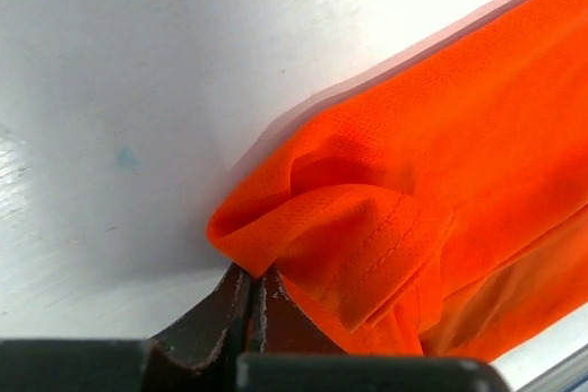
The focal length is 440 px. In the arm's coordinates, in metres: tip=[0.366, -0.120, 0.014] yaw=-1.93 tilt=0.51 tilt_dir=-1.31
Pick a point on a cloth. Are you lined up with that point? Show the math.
Cloth: pixel (449, 209)
Where the gripper would land: (251, 258)
Offset right in the picture ≈ 0.077 m
Offset up in the picture ≈ 0.005 m
Picture right, in the arm's axes = (cos(yaw), sin(yaw)) = (cos(-1.93), sin(-1.93)) = (-0.352, -0.936)
Picture up, in the arm's axes = (-sin(yaw), cos(yaw)) = (0.936, -0.352)
Move = offset right × picture right + offset up × picture up = 0.077 × (-0.352, -0.936) + 0.005 × (0.936, -0.352) = (-0.022, -0.074) m
Goal = tip + move = (0.366, -0.120) + (-0.022, -0.074) = (0.344, -0.194) m
Distance to move = √((-0.022)² + (-0.074)²) = 0.077 m
Lined up (within 0.02 m)? 0.077 ≥ 0.02, so no
